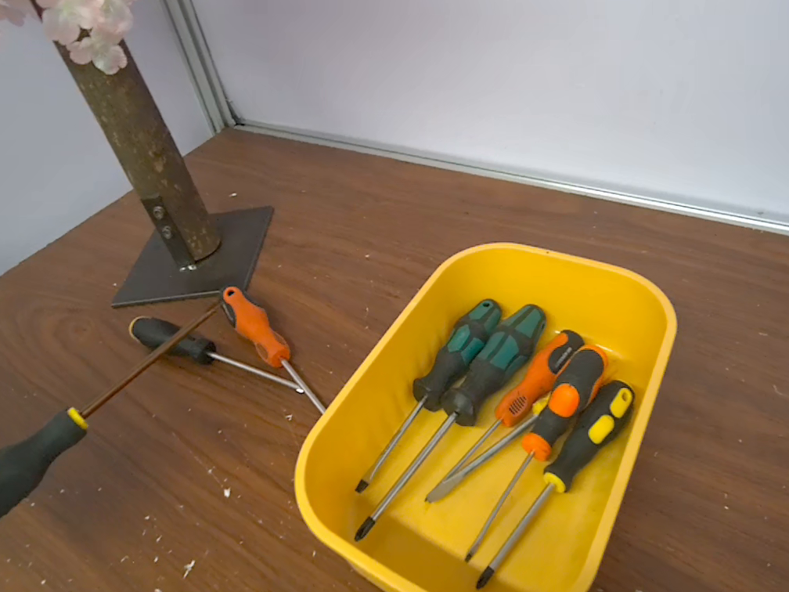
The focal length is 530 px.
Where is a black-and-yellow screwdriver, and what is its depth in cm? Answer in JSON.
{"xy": [611, 407], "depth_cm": 34.1}
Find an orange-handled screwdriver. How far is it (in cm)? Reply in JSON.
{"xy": [246, 316], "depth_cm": 46.7}
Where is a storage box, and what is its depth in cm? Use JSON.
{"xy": [596, 300], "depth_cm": 37.6}
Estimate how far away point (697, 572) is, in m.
0.290
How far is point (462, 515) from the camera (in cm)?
33.3
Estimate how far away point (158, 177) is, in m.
0.500
